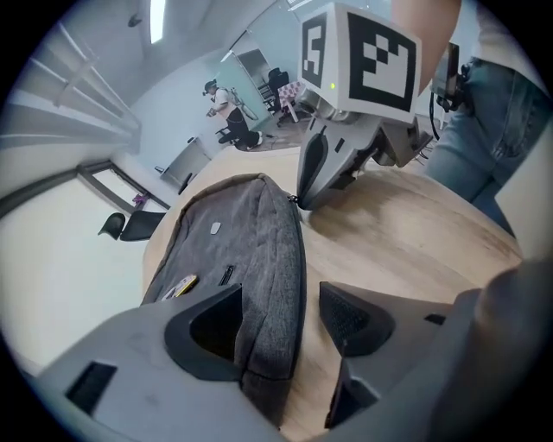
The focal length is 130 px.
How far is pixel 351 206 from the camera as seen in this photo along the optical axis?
6.15 inches

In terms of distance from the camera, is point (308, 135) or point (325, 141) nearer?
point (325, 141)

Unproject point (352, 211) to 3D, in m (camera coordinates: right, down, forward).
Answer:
(0.093, -0.010, 0.152)

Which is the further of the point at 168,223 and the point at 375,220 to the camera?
the point at 168,223

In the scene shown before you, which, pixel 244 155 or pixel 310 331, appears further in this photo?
pixel 244 155

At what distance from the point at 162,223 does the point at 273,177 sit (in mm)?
681

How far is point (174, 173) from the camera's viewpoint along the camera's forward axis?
85.15 inches

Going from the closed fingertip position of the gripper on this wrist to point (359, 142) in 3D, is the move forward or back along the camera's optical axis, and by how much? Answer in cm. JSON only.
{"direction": "back", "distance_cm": 3.2}

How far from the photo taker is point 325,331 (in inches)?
3.98

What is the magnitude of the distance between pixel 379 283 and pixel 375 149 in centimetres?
12.5

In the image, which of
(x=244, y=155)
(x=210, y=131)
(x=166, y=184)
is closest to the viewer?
(x=244, y=155)

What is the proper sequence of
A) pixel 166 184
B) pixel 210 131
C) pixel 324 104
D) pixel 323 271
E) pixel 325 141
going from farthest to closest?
pixel 210 131
pixel 166 184
pixel 323 271
pixel 325 141
pixel 324 104

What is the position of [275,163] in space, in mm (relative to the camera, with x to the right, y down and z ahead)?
(-7, -133, 292)

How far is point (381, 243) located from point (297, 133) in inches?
91.70

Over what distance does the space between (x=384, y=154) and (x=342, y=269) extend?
124 mm

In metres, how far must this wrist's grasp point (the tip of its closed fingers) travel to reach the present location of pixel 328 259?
0.06

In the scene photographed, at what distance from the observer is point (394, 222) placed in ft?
0.39

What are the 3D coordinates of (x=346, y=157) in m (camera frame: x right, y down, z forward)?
(0.055, -0.051, 0.092)

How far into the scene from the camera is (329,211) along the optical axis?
0.17 m

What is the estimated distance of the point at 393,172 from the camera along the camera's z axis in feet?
0.48

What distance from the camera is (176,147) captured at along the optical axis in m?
2.04

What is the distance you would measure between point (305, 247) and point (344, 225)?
0.06 m

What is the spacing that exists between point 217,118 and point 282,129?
154.3 cm

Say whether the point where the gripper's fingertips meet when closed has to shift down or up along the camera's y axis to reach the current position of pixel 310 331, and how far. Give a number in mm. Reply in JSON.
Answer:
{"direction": "down", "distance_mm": 60}

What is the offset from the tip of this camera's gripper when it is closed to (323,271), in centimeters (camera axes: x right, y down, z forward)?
(4.2, 0.4, 2.5)

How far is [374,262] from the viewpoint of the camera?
11.3cm

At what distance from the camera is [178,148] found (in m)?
2.06
